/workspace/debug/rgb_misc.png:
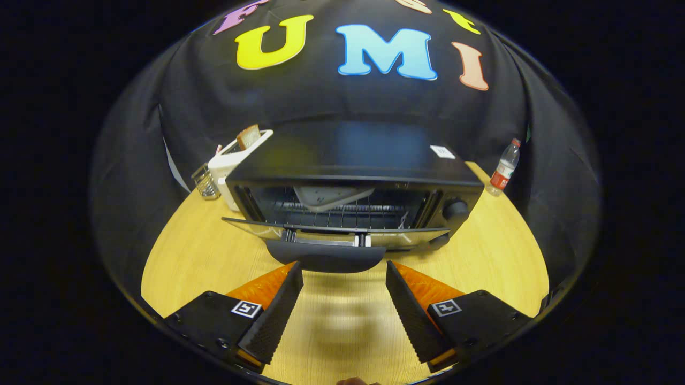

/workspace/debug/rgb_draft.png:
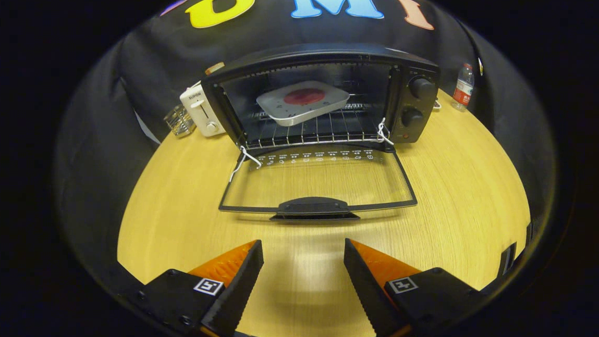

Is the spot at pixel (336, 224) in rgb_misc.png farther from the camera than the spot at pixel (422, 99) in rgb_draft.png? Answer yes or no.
Yes.
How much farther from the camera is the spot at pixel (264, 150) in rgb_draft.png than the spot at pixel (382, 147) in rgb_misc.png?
0.050 metres.
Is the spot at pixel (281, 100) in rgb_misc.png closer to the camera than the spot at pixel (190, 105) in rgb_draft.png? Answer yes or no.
No.
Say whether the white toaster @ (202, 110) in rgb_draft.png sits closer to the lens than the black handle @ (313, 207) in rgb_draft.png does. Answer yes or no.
No.
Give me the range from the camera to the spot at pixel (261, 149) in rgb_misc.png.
About 0.253 metres.
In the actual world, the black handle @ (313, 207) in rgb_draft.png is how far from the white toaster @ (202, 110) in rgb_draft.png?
About 0.325 metres.
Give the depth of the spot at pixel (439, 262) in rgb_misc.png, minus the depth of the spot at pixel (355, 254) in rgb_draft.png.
0.155 metres.
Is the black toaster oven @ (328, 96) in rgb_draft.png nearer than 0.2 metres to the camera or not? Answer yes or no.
No.
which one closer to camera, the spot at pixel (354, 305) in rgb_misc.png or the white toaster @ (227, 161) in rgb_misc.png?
The spot at pixel (354, 305) in rgb_misc.png.
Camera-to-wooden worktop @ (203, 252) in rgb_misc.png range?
About 0.272 metres.
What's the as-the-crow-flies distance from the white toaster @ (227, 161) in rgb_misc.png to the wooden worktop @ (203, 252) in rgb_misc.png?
About 0.233 metres.
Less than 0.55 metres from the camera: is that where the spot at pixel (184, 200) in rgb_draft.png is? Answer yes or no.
Yes.
